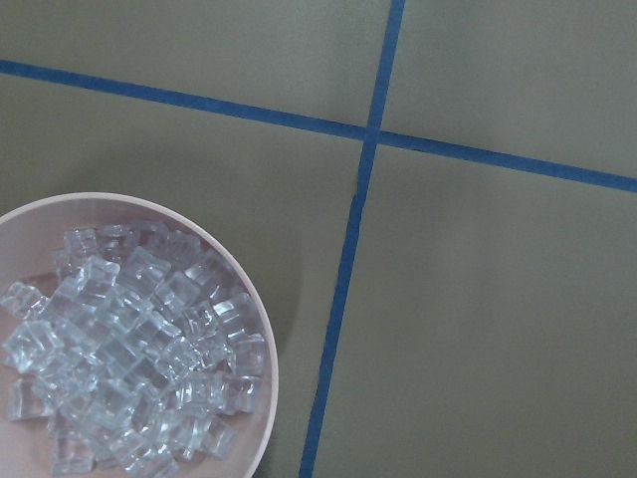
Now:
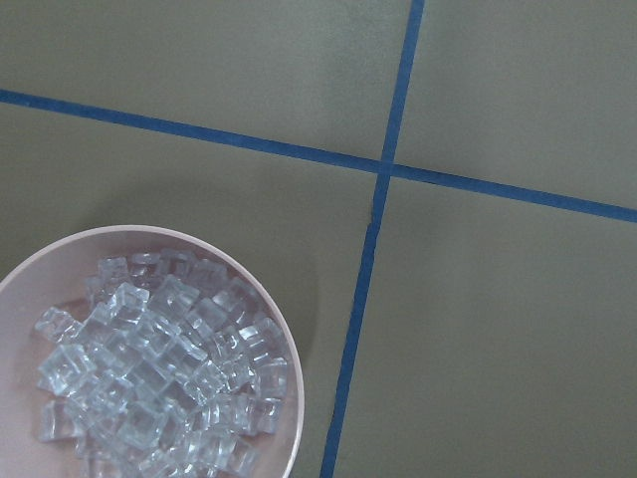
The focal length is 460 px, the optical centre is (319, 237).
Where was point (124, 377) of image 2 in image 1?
[93, 355]
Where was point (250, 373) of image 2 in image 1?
[226, 350]
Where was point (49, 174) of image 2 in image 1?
[16, 143]
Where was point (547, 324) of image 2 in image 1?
[541, 299]
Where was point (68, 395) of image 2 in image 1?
[35, 373]
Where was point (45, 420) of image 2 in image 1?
[13, 399]
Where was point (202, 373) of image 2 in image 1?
[174, 351]
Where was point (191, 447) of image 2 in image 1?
[164, 427]
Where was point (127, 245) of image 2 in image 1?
[93, 215]
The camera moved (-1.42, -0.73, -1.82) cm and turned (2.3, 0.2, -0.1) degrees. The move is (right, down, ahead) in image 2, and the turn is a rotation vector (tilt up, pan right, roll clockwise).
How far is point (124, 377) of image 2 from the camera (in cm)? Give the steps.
Same point in image 1: (93, 355)
Lens distortion: small
Corrected for the turn = (93, 355) rotated by (-2.3, -0.2, 0.1) degrees = (88, 375)
Parallax in x = 88 − 124 = -36 px
Pixels from centre = 88 − 319 = -231 px
Depth = (focal length × move right − pixels from centre × move ahead) / parallax = (460 × (-1.42) − (-231) × (-1.82)) / (-36) = (-653.2 − 420.42) / (-36) = -1073.62 / (-36) = 29.8 cm
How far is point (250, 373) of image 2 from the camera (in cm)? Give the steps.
Same point in image 1: (226, 350)
Lens distortion: small
Corrected for the turn = (226, 350) rotated by (-2.3, -0.2, 0.1) degrees = (223, 370)
Parallax in x = 223 − 250 = -27 px
Pixels from centre = 223 − 319 = -96 px
Depth = (focal length × move right − pixels from centre × move ahead) / parallax = (460 × (-1.42) − (-96) × (-1.82)) / (-27) = (-653.2 − 174.72) / (-27) = -827.92 / (-27) = 30.7 cm
